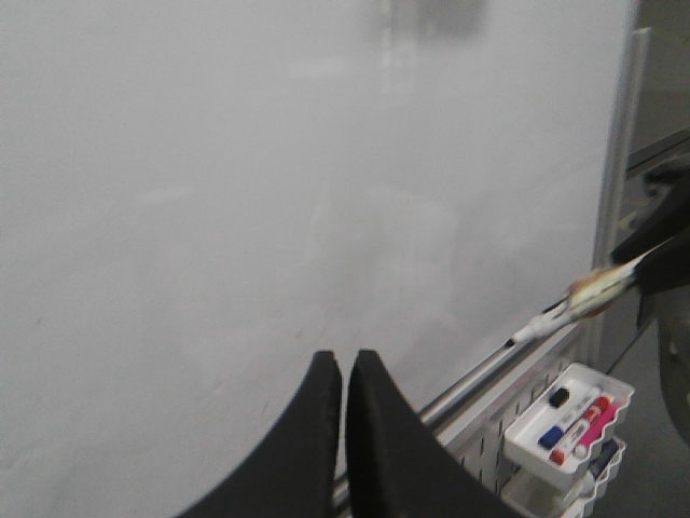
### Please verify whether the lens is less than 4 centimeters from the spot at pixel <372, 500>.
no

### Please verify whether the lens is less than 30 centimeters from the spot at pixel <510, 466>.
no

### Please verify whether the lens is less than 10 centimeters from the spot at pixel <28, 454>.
no

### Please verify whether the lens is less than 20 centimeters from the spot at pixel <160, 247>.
no

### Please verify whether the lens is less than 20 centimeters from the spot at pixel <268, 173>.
no

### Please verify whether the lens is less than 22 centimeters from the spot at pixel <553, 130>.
no

